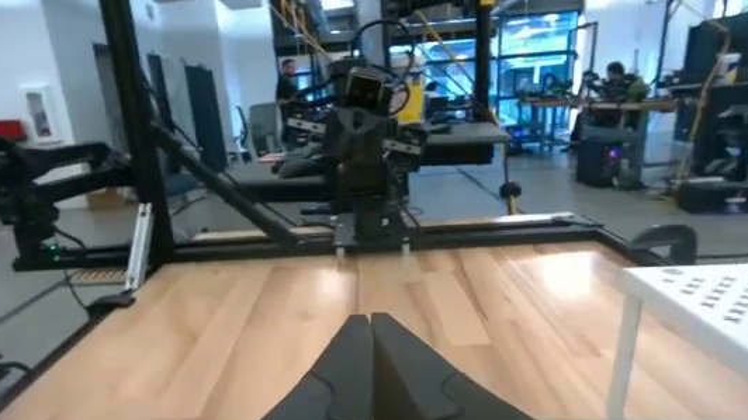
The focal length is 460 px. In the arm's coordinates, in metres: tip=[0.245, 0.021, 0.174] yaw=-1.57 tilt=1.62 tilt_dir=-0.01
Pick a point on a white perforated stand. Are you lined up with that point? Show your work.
White perforated stand: at (716, 301)
Spot straight below the gripper: below the picture
Gap right in the picture ≈ 0.188 m
Gap up in the picture ≈ 0.118 m
Picture right, in the arm's axes = (cos(yaw), sin(yaw)) = (cos(-1.57), sin(-1.57)) = (0.001, -1.000)
Picture up, in the arm's axes = (-sin(yaw), cos(yaw)) = (1.000, 0.001)
Move = gap right * picture right + gap up * picture up = 0.188 * (0.001, -1.000) + 0.118 * (1.000, 0.001) = (0.118, -0.188) m
Goal = tip + move = (0.245, 0.021) + (0.118, -0.188) = (0.363, -0.167) m
Distance to move = sqrt(0.118^2 + (-0.188)^2) = 0.222 m
Lined up (within 0.02 m)? 0.222 >= 0.02, so no
